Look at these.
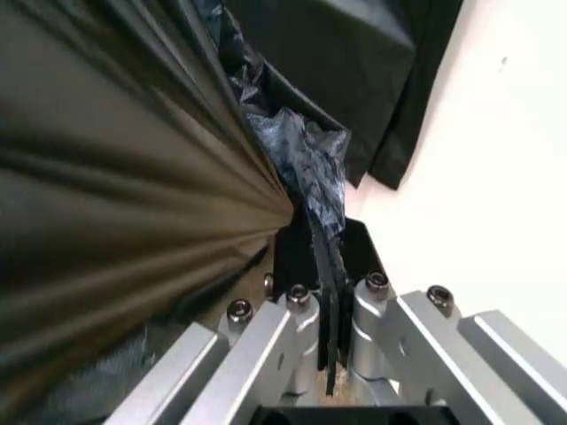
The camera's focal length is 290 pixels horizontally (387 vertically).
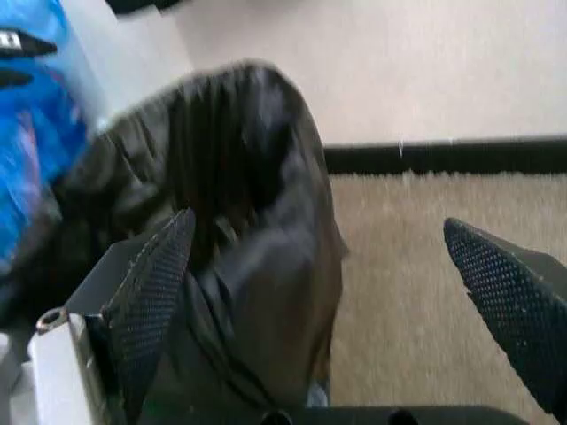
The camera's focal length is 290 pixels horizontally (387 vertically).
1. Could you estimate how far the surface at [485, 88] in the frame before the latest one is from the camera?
Seen from the camera, the surface at [485, 88] in the frame before the latest one lies at a depth of 226 millimetres.
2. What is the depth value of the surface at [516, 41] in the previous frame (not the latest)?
The surface at [516, 41] in the previous frame (not the latest) has a depth from the camera of 203 millimetres.
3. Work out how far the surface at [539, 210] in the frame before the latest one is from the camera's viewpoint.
From where the picture was taken, the surface at [539, 210] in the frame before the latest one is about 230 millimetres away.
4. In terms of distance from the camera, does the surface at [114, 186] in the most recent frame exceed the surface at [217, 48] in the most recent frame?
No.
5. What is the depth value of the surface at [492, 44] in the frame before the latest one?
Measured from the camera, the surface at [492, 44] in the frame before the latest one is 213 millimetres away.
